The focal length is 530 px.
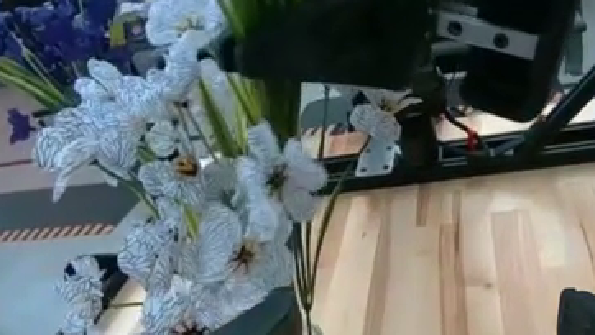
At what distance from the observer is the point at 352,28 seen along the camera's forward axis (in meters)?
0.214

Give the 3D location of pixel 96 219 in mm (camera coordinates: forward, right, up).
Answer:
(2753, -961, -259)

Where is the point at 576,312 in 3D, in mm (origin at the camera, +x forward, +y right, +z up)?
(90, 51, -27)

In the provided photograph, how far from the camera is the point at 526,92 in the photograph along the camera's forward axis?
20.4 cm

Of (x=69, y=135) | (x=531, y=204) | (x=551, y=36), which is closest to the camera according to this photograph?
(x=551, y=36)

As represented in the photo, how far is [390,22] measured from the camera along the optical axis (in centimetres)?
21.5

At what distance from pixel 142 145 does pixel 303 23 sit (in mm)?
82

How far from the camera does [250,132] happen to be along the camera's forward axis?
0.213 meters

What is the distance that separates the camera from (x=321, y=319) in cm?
51.9

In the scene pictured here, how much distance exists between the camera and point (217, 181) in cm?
21.6

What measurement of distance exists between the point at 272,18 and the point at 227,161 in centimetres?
5.8

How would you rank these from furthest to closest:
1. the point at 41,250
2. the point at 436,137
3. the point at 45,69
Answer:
1. the point at 41,250
2. the point at 436,137
3. the point at 45,69

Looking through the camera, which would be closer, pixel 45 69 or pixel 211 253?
pixel 211 253

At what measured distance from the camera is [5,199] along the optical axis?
3.281 metres

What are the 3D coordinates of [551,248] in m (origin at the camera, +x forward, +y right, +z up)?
(0.507, 0.258, -0.082)

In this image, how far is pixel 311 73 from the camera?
8.22 inches

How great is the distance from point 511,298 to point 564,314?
0.409 metres

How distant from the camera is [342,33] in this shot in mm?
212

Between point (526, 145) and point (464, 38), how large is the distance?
47.6 centimetres

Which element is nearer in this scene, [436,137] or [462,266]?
[462,266]

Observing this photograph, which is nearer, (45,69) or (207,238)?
(207,238)

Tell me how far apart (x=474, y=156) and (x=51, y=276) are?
220.5cm

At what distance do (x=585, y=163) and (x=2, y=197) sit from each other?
10.986 feet
